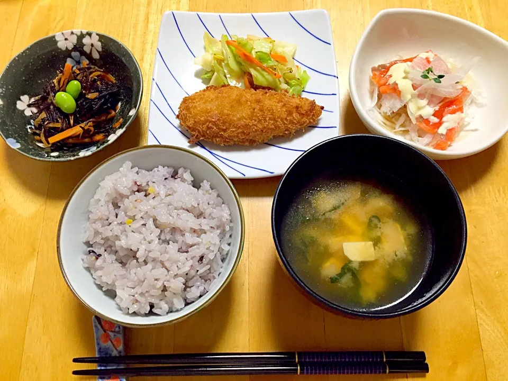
larger object among the stir-fried cabbage at [251, 63] and the black chopstick at [268, 368]? Format: JSON
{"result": "black chopstick"}
For my depth test, please say which of the stir-fried cabbage at [251, 63] and the black chopstick at [268, 368] is the farther object. Format: JSON
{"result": "stir-fried cabbage"}
What's the depth of the fried breaded cutlet at [245, 115] in this frame (centimeters)? Round it. Format: JSON
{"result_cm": 38}
how long the fried breaded cutlet at [245, 115] in real life
Give it in centimeters. Round it. Format: JSON
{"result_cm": 11}
Ignore everything else; how wide is the white rectangular plate at [189, 82] (centimeters)? Round it. Format: JSON
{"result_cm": 14}
Before I do anything, I need to know how wide the fried breaded cutlet at [245, 115] is. Give it in centimeters. Round it. Format: JSON
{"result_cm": 4}
Straight-line distance, the fried breaded cutlet at [245, 115] to the stir-fried cabbage at [251, 63] (centimeters)? Round it. Format: JSON
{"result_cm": 5}
